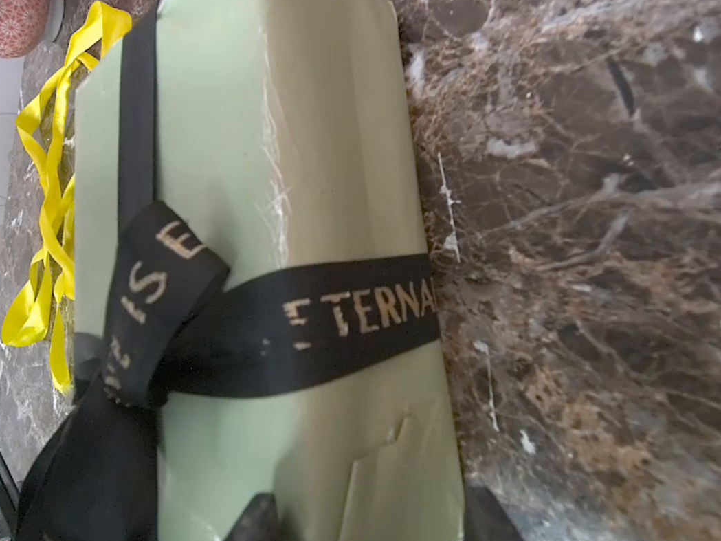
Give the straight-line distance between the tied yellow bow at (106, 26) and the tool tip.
about 35.4 cm

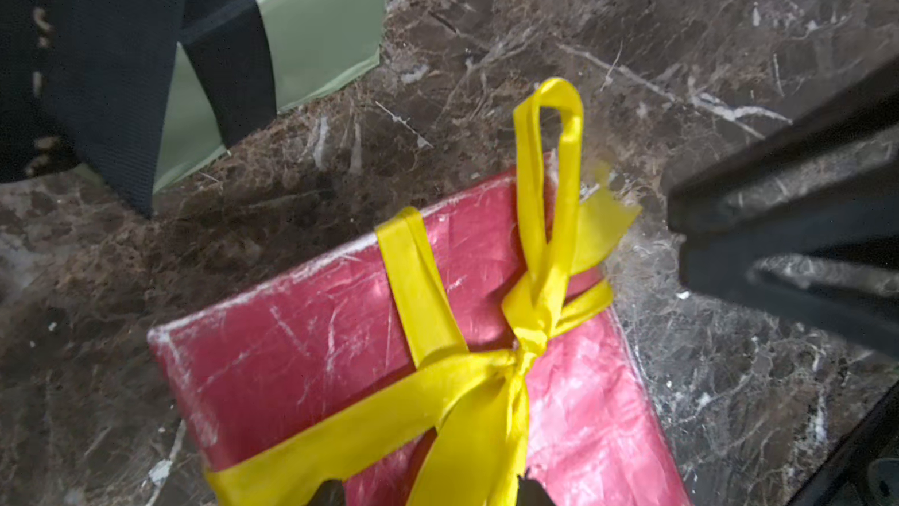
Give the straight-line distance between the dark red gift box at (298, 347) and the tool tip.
about 5.0 cm

